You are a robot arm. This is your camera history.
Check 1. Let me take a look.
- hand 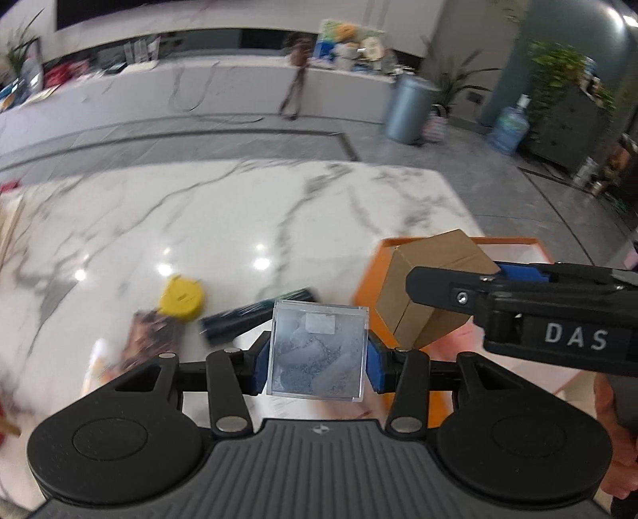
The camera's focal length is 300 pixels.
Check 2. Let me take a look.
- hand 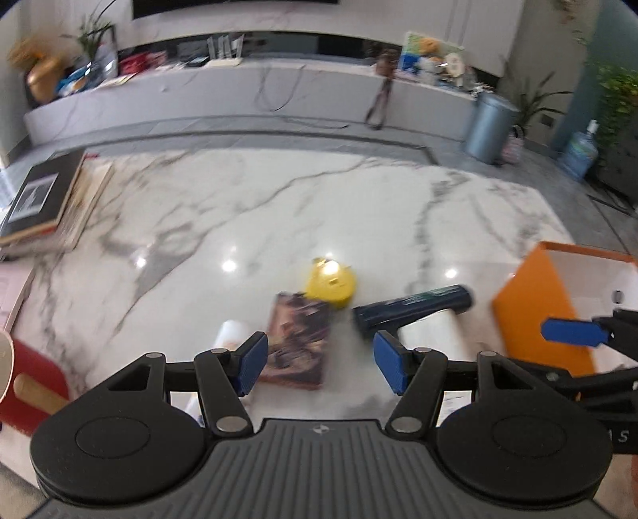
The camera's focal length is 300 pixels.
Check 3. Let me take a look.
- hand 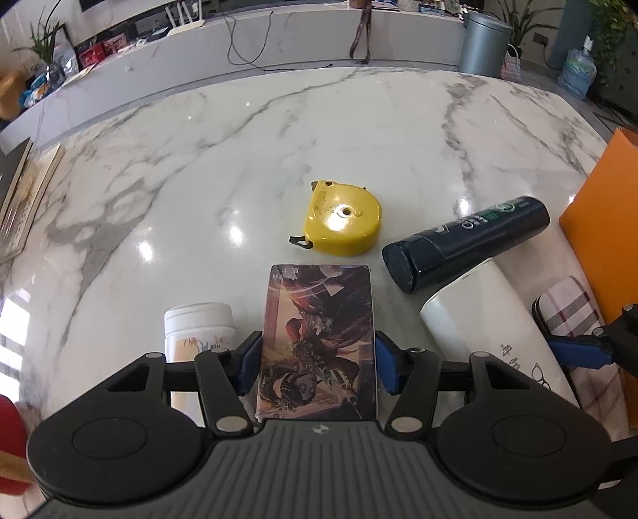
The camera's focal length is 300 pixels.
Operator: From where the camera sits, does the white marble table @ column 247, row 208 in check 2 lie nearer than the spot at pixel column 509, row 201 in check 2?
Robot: yep
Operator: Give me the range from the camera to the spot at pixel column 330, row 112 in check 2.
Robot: 58.2 in
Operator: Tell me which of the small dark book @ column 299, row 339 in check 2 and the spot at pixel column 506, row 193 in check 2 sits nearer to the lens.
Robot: the small dark book @ column 299, row 339 in check 2
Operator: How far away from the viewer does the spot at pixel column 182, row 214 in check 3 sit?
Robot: 8.6 in
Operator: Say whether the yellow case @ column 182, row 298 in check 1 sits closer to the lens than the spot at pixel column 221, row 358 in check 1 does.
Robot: nope
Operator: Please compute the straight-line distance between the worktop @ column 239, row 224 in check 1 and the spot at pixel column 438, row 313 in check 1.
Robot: 13.3 in
